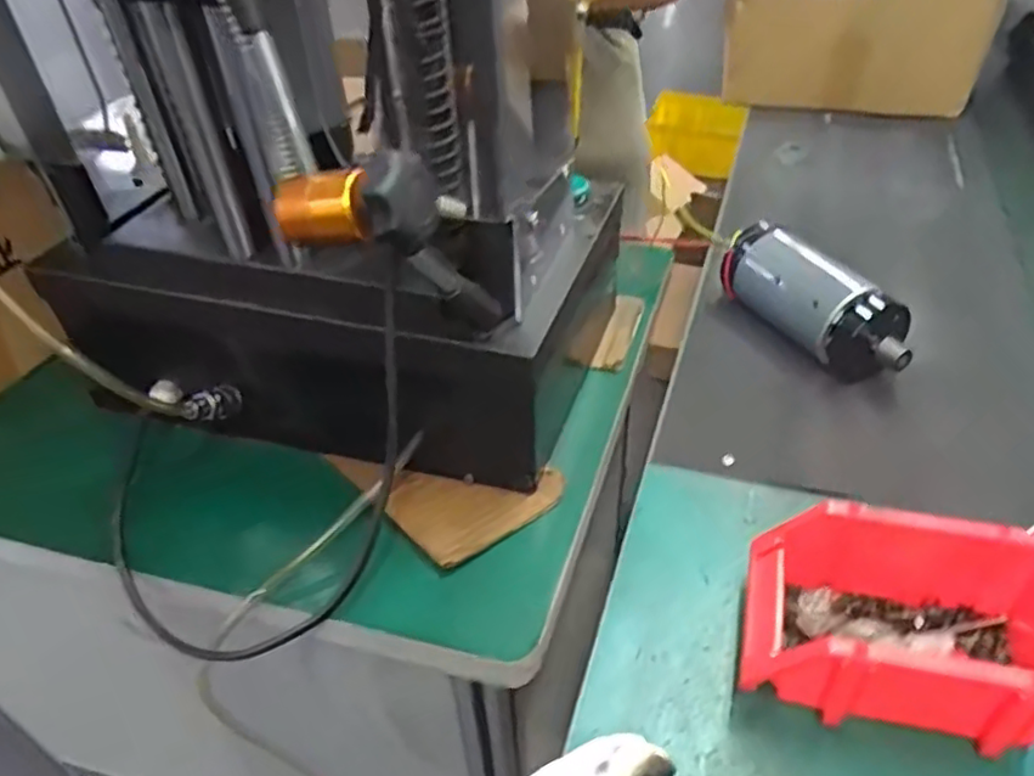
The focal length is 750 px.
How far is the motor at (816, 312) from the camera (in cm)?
71.4
